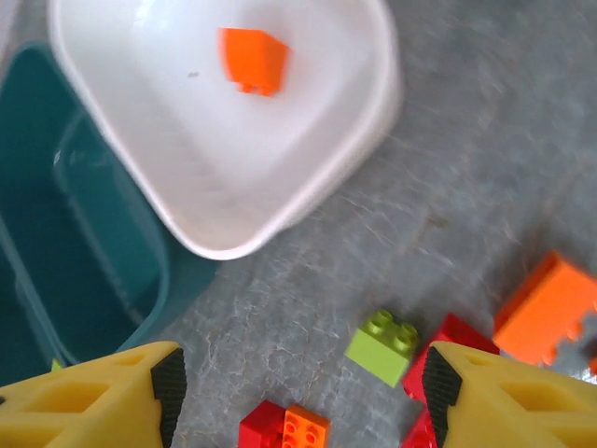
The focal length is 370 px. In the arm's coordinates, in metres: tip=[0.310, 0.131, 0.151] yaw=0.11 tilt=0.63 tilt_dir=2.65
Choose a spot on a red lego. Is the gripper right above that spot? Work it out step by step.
Red lego: at (262, 427)
Going straight down, the gripper lands at: (426, 257)
Error right in the picture: about -0.099 m
Error up in the picture: about -0.124 m
Picture right, in the arm's axes = (cos(yaw), sin(yaw)) = (cos(0.11), sin(0.11)) = (0.994, 0.110)
Picture up, in the arm's axes = (-sin(yaw), cos(yaw)) = (-0.110, 0.994)
Move = error right * picture right + error up * picture up = -0.099 * (0.994, 0.110) + (-0.124) * (-0.110, 0.994) = (-0.085, -0.134) m
Target = tip + move = (0.310, 0.131) + (-0.085, -0.134) = (0.225, -0.003) m
Distance to move = sqrt((-0.085)^2 + (-0.134)^2) = 0.159 m
Lined up (within 0.02 m)? 0.159 >= 0.02, so no
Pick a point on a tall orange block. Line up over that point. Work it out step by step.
Tall orange block: at (544, 315)
Going straight down, the gripper lands at: (426, 257)
Error right in the picture: about 0.057 m
Error up in the picture: about -0.014 m
Picture right, in the arm's axes = (cos(yaw), sin(yaw)) = (cos(0.11), sin(0.11)) = (0.994, 0.110)
Picture up, in the arm's axes = (-sin(yaw), cos(yaw)) = (-0.110, 0.994)
Move = error right * picture right + error up * picture up = 0.057 * (0.994, 0.110) + (-0.014) * (-0.110, 0.994) = (0.058, -0.008) m
Target = tip + move = (0.310, 0.131) + (0.058, -0.008) = (0.368, 0.123) m
Distance to move = sqrt(0.058^2 + (-0.008)^2) = 0.059 m
Lined up already (within 0.02 m)? 0.059 >= 0.02, so no
